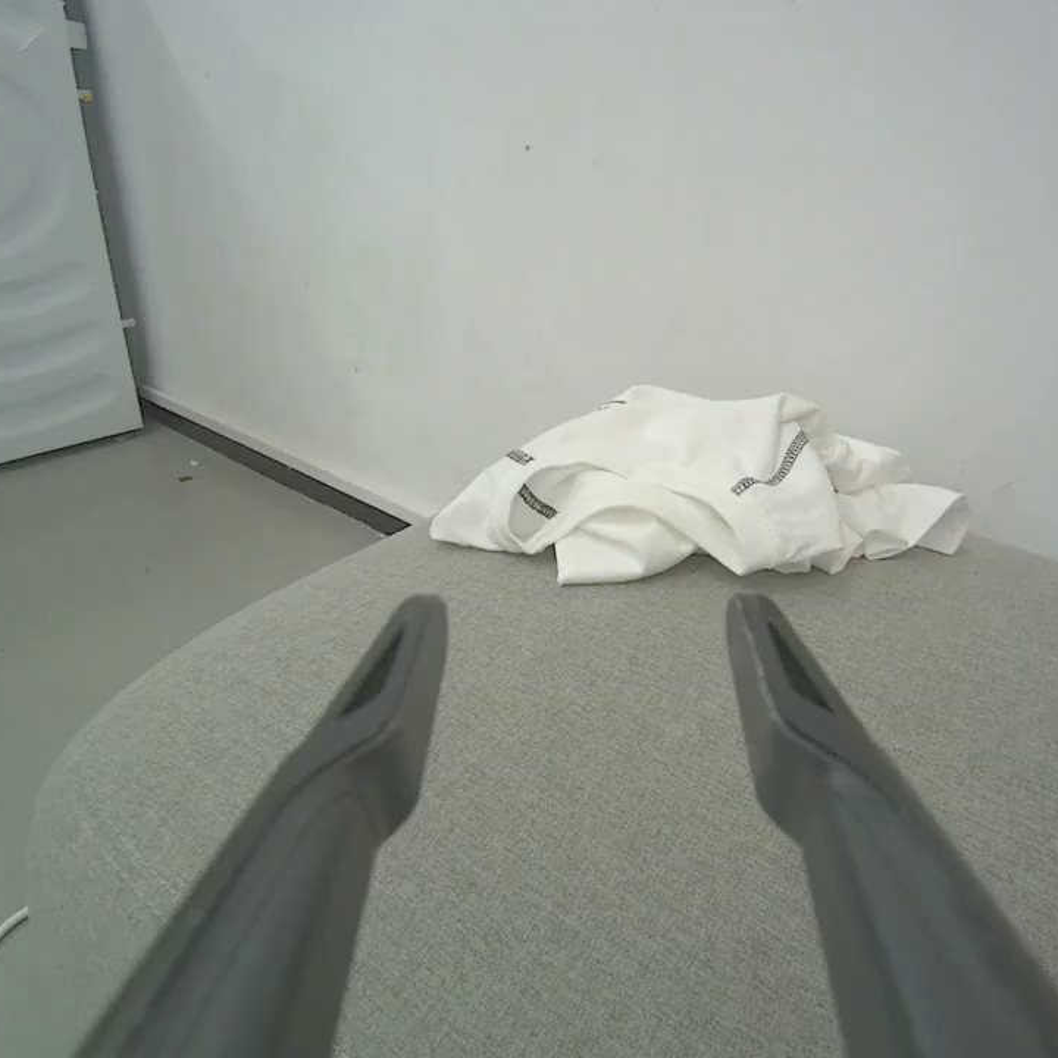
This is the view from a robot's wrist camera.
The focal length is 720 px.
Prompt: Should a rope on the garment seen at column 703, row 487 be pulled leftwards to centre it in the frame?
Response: yes

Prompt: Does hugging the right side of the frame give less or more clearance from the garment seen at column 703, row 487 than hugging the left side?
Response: less

